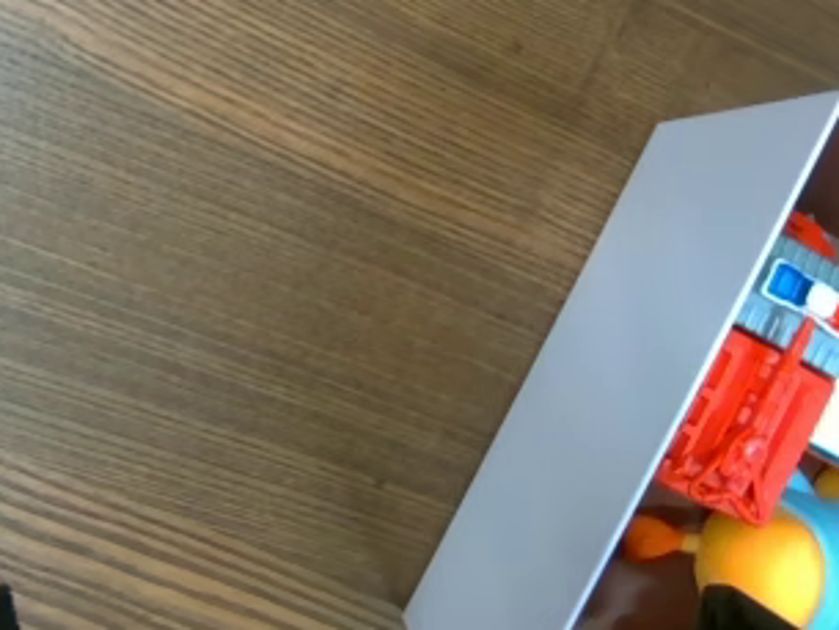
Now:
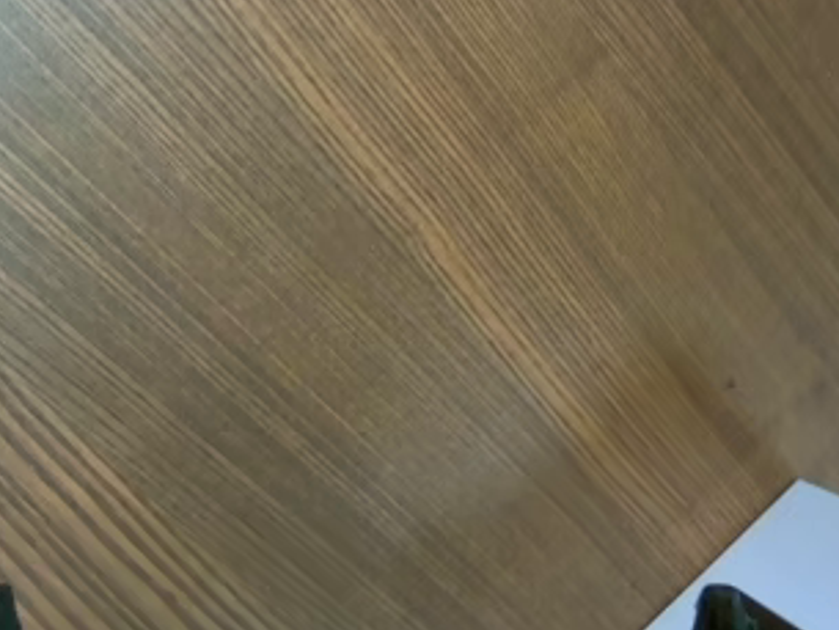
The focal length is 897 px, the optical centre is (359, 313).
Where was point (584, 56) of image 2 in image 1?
out of view
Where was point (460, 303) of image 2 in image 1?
[135, 84]
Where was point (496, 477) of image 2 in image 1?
[270, 254]
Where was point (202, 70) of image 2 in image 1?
out of view
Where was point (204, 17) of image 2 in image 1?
out of view
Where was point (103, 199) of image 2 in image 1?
out of view
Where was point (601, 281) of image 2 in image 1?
out of view
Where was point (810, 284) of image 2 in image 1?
out of view
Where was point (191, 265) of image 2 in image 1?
out of view
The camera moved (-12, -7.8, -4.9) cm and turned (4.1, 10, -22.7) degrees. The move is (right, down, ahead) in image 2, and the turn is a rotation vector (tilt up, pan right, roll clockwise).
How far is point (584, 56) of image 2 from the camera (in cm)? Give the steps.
Match in image 1: out of view, so can't triangulate
Depth ≈ 31.3 cm
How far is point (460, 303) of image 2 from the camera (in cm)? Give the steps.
Match in image 1: (135, 84)
Lens distortion: small
With the camera's turn undone = (135, 84) rotated by (-4.1, -10, 22.7) degrees = (69, 38)
Parallax in x = 69 − 460 = -391 px
Pixels from centre = 69 − 359 = -290 px
Depth = (focal length × move right − pixels from centre × move ahead) ÷ parallax = (897 × (-12) − (-290) × (-4.9)) ÷ (-391) = (-10764 − 1421) ÷ (-391) = -12185 ÷ (-391) = 31.2 cm
